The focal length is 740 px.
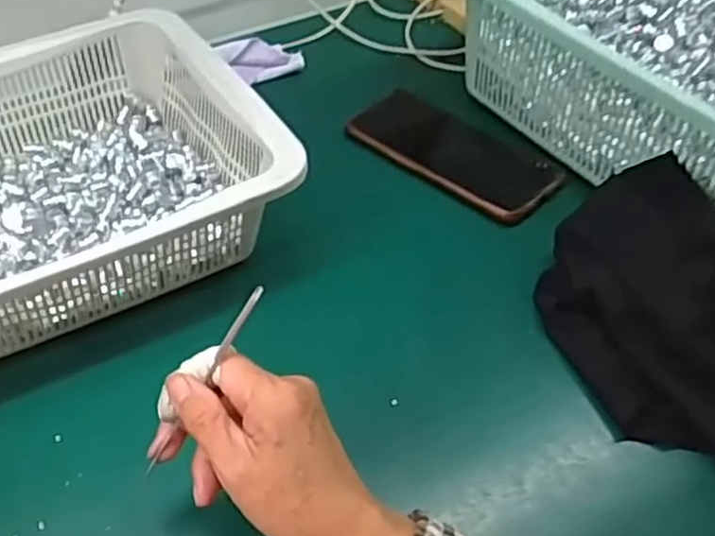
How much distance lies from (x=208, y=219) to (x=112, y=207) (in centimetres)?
11.0

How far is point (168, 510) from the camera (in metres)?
0.379

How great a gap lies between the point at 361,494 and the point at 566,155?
37.6 cm

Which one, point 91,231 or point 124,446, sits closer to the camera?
point 124,446

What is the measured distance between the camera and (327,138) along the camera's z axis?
63.4 cm

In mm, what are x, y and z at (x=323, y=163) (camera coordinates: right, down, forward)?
(-30, -84, 612)

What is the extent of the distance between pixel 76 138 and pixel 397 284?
0.276 m

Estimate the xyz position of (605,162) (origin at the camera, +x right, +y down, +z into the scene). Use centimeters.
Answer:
(17.6, -7.4, 58.3)

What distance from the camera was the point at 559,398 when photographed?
1.566ft

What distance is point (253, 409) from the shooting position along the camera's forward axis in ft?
1.028

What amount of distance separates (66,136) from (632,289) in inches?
16.94

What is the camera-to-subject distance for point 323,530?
1.012 feet

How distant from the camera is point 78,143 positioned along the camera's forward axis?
1.849 ft

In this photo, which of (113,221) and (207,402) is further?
(113,221)

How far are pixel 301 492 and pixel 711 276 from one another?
0.926ft

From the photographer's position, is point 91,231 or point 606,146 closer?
point 91,231

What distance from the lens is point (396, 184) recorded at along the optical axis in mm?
602

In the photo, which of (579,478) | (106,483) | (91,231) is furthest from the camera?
(91,231)

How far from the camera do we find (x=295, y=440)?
31.0 centimetres

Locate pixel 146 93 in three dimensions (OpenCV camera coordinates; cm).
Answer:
(-17.5, -14.3, 60.5)

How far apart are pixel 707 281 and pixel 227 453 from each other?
30.2 cm

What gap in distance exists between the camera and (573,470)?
17.16 inches

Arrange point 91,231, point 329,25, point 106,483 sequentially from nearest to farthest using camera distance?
1. point 106,483
2. point 91,231
3. point 329,25
